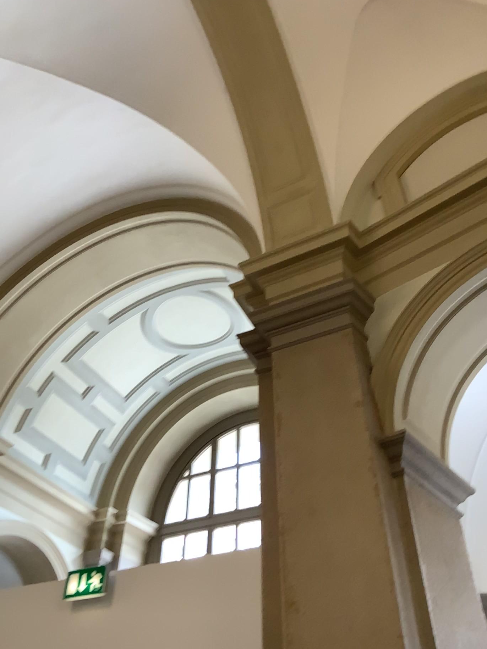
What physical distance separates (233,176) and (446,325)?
7.24ft

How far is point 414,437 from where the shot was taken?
3575 mm

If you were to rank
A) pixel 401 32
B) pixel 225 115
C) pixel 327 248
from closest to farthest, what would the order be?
pixel 327 248
pixel 401 32
pixel 225 115

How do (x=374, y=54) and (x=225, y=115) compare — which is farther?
(x=225, y=115)

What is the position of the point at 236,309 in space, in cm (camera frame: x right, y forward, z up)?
(-6, 452, 12)

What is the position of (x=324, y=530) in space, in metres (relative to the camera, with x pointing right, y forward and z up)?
(0.39, 2.77, -1.01)

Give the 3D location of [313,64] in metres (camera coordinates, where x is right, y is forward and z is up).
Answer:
(0.54, 4.40, 2.00)

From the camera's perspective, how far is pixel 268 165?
456 cm

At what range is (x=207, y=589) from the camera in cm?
390

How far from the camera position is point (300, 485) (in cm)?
298

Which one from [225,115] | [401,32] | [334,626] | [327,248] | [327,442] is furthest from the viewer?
[225,115]

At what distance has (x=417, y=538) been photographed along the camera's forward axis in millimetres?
2801

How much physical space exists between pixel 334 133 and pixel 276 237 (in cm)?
92

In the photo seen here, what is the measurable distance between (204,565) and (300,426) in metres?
1.50

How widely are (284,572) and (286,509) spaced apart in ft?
1.06

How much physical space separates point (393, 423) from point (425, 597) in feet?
3.02

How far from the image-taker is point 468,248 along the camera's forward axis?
11.2 feet

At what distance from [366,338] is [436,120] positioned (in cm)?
185

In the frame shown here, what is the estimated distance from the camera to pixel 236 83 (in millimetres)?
4637

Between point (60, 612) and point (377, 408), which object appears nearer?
point (377, 408)

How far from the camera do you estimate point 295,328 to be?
367 cm

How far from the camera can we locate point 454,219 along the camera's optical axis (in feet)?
11.8

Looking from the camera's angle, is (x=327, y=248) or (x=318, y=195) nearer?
(x=327, y=248)
